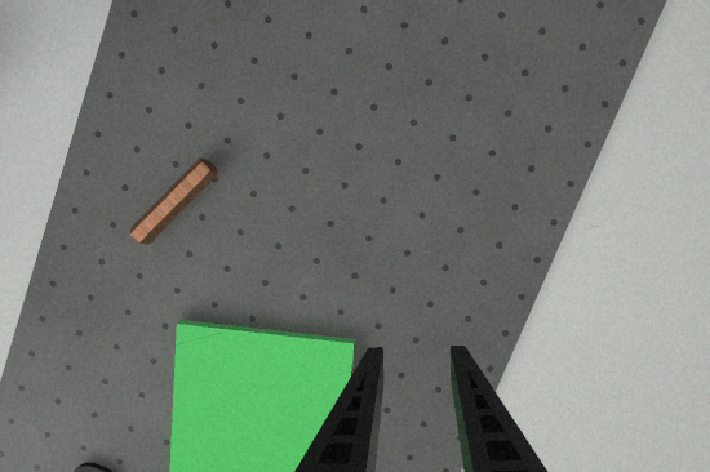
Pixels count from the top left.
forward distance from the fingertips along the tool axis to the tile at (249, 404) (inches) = 4
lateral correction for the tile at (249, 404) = left
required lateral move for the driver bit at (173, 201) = left
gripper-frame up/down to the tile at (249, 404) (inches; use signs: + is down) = +2
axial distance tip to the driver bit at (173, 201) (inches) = 4
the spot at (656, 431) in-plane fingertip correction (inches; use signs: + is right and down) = [+4, +3]
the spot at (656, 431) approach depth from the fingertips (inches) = 4
